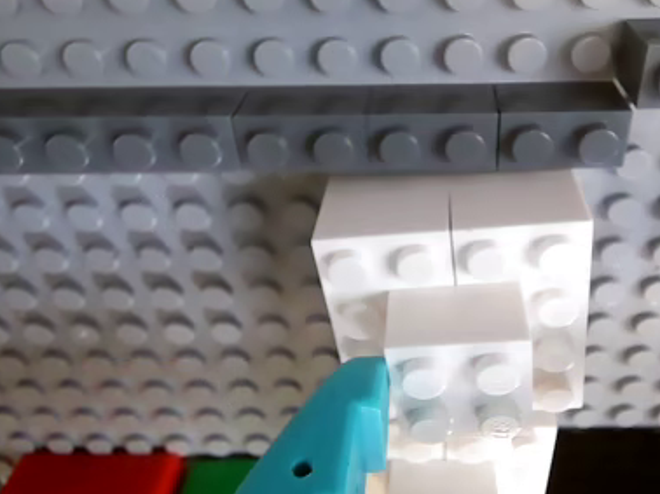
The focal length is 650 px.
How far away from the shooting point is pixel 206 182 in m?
0.09

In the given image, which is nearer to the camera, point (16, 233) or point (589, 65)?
point (589, 65)

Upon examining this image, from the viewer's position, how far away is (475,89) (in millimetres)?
79

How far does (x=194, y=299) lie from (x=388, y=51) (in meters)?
0.05

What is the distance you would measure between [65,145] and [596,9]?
2.49 inches

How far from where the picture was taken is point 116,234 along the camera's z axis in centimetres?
10.0

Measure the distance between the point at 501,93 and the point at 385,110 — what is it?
0.050 ft

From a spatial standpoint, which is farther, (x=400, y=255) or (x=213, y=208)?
(x=213, y=208)

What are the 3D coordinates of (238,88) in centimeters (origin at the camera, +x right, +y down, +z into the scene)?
(-1.1, -2.0, 8.4)

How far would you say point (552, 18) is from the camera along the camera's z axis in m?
0.08

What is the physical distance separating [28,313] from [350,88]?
67mm

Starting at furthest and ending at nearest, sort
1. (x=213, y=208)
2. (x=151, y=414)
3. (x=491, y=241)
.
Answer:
(x=151, y=414), (x=213, y=208), (x=491, y=241)

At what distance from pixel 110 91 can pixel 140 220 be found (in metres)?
0.02

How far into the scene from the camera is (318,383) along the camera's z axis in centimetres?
11.5

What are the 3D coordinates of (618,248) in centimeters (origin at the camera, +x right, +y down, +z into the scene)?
(4.3, 0.0, 9.3)

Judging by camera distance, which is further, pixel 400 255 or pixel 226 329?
pixel 226 329

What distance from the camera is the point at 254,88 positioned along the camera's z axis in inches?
3.29

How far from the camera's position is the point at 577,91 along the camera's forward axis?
7.7 centimetres

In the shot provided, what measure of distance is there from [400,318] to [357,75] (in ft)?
0.10

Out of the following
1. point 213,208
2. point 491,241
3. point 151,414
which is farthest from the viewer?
point 151,414

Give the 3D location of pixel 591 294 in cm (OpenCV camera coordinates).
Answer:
(4.1, 0.7, 9.9)

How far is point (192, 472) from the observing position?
0.13 meters

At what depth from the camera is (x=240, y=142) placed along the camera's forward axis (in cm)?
7.9
